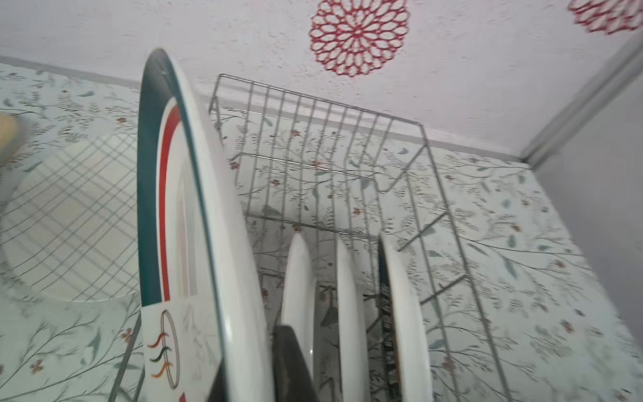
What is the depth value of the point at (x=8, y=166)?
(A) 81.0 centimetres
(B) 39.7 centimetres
(B)
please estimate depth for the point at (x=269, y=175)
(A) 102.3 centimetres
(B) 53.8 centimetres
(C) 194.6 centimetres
(B)
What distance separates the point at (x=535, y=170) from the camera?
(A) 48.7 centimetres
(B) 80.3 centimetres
(B)
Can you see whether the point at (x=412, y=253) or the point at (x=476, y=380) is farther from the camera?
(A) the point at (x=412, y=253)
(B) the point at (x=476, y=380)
(A)
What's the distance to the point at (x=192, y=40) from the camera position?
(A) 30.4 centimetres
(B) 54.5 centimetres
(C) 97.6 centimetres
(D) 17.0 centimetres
(B)
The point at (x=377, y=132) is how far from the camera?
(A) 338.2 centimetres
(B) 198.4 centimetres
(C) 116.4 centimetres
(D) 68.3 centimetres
(D)
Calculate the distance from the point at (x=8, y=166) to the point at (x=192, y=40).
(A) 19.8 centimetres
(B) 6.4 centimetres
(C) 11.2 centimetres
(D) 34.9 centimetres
(D)
